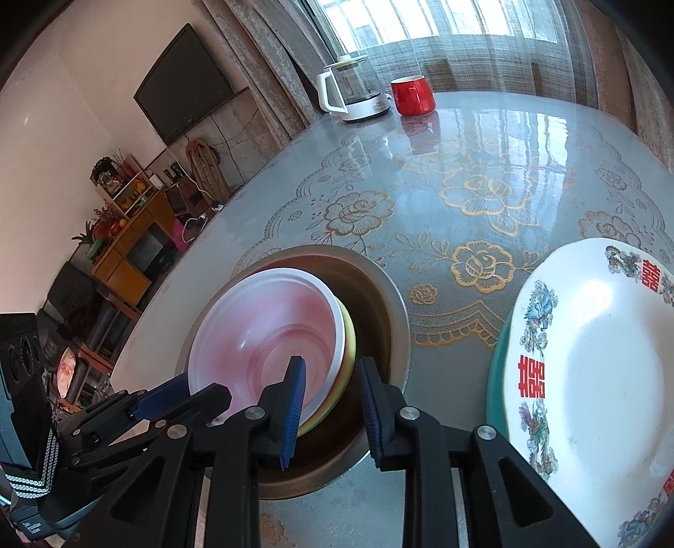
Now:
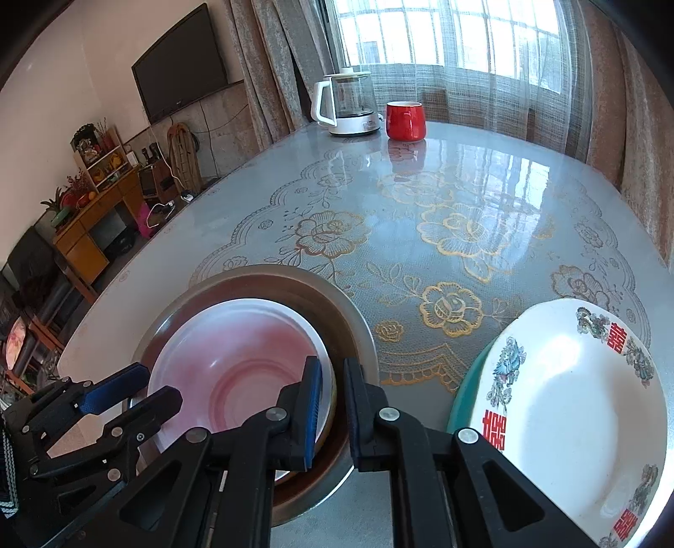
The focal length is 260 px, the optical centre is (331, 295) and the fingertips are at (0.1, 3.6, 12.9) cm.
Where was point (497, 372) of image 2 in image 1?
[528, 317]
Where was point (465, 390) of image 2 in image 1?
[502, 343]
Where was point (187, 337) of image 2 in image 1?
[218, 317]
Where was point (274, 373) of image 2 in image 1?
[305, 337]
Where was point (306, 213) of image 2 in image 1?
[332, 199]
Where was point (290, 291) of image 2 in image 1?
[322, 267]
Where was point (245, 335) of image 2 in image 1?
[275, 304]
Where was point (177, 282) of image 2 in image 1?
[218, 282]
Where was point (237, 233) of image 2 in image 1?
[269, 228]
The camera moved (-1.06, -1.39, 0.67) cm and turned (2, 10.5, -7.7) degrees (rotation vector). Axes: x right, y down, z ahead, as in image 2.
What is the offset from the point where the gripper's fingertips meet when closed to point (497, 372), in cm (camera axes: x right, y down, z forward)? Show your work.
Same point in image 1: (528, 317)
Lens distortion: too large to triangulate
Depth by eye ≈ 11.3 cm
Right of the camera ≈ 8.8 cm
Down from the camera ≈ 4.1 cm
Offset = (right, down, depth) - fingertips = (8.8, 4.1, 11.3) - (0.1, 3.6, 12.9) = (8.7, 0.5, -1.6) cm
Would closing now pinch that exact spot? no
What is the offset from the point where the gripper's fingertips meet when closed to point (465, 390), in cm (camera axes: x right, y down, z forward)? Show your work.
Same point in image 1: (502, 343)
Lens distortion: too large to triangulate
Depth by eye ≈ 13.9 cm
Right of the camera ≈ 8.4 cm
Down from the camera ≈ 6.0 cm
Offset = (right, down, depth) - fingertips = (8.4, 6.0, 13.9) - (0.1, 3.6, 12.9) = (8.3, 2.4, 1.0) cm
Would closing now pinch that exact spot? no
